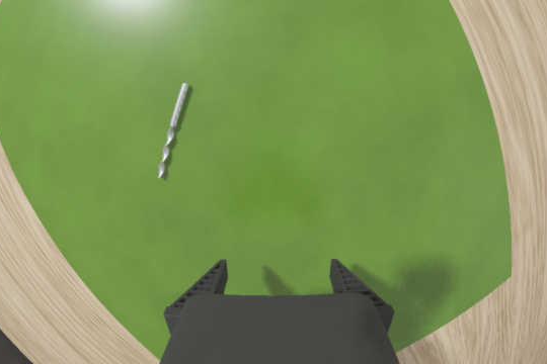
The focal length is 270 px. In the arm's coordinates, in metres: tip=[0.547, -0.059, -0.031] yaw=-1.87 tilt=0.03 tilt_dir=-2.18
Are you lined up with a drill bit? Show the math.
Drill bit: pixel (173, 125)
Where the gripper would land: (276, 239)
Offset right in the image ≈ -0.063 m
Offset up in the image ≈ 0.080 m
Image right, in the arm's axes = (cos(yaw), sin(yaw)) = (cos(-1.87), sin(-1.87)) = (-0.295, -0.956)
Image up, in the arm's axes = (-sin(yaw), cos(yaw)) = (0.956, -0.295)
Move = offset right × image right + offset up × image up = -0.063 × (-0.295, -0.956) + 0.080 × (0.956, -0.295) = (0.095, 0.037) m
Goal = tip + move = (0.547, -0.059) + (0.095, 0.037) = (0.642, -0.022) m
Distance to move = √(0.095² + 0.037²) = 0.102 m
Lined up (within 0.02 m)? 0.102 ≥ 0.02, so no
